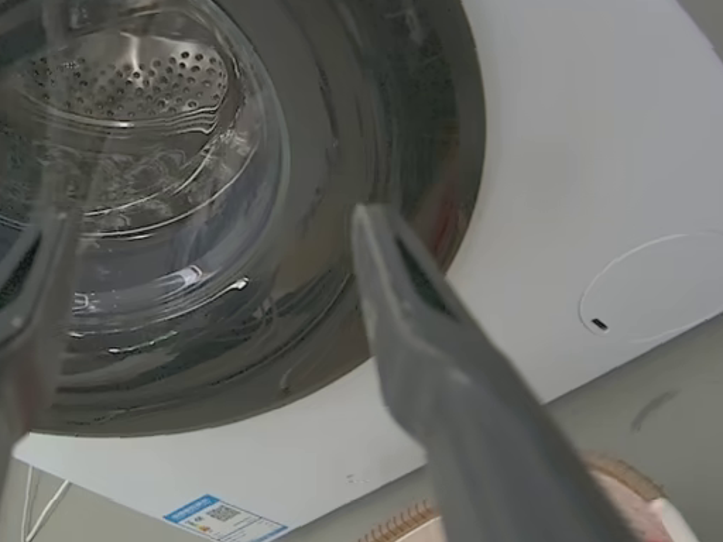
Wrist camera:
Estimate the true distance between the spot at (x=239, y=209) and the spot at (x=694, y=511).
15.3 inches

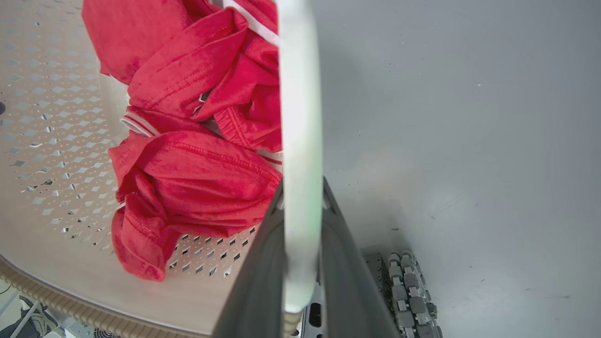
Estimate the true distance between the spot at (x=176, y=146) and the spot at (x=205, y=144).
0.9 inches

